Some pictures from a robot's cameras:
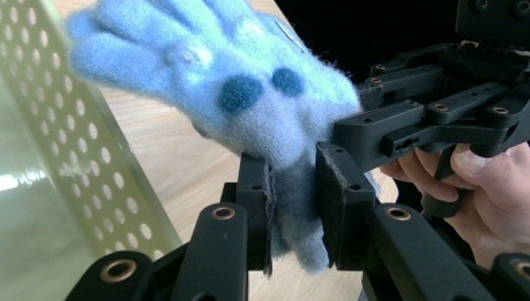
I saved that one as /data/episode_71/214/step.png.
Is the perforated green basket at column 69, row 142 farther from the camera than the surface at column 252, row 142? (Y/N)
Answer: Y
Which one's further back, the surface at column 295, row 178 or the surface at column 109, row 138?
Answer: the surface at column 109, row 138
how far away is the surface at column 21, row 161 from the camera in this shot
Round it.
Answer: 19 cm
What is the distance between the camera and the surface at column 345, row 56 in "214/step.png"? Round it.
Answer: 64 cm
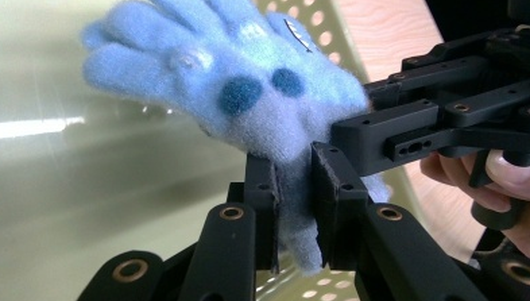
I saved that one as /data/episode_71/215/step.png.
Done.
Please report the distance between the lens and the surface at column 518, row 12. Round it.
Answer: 14 cm
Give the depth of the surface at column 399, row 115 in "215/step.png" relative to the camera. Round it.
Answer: 10 cm
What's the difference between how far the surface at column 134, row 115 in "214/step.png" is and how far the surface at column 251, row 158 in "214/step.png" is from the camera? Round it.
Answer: 18 cm
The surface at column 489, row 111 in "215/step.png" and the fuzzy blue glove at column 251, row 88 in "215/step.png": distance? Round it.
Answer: 9 cm
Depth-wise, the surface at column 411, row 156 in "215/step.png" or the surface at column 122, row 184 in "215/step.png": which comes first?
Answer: the surface at column 411, row 156 in "215/step.png"
